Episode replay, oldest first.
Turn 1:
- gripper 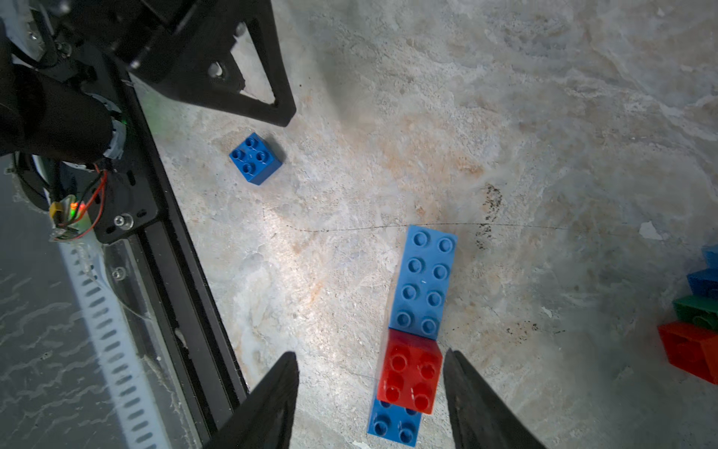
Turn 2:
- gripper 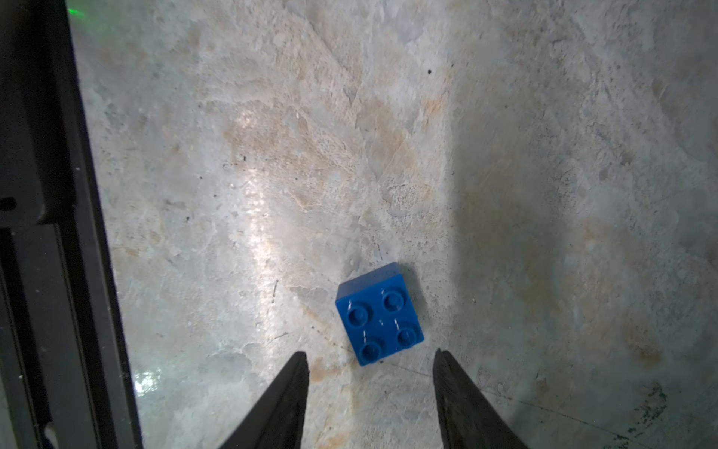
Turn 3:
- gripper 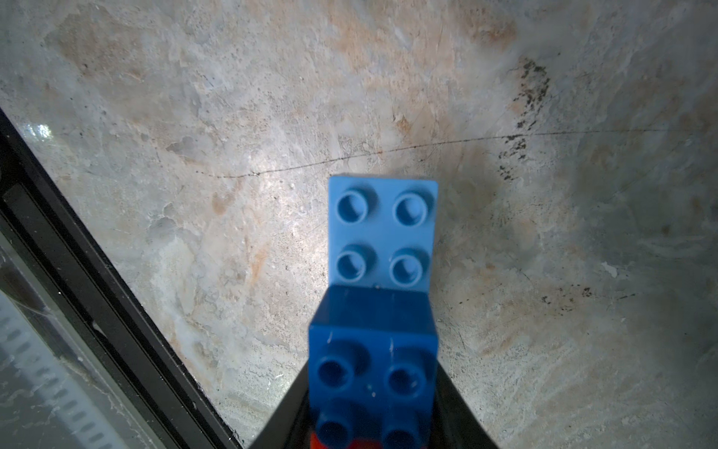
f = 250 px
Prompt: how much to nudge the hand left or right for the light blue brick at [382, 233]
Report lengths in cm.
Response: right 0.5 cm

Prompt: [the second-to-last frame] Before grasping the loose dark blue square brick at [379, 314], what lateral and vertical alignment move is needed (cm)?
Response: right 0.6 cm and up 0.4 cm

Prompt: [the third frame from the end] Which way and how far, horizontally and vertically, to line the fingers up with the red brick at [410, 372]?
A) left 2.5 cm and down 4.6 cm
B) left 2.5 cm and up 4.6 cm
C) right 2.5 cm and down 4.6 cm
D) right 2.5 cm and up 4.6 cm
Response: C)

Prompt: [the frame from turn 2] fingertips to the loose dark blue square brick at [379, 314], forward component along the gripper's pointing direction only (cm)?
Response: 2.0 cm

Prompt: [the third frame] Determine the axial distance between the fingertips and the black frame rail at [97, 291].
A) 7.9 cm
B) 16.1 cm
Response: A)

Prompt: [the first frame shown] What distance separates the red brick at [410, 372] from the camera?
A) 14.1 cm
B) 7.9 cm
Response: A)

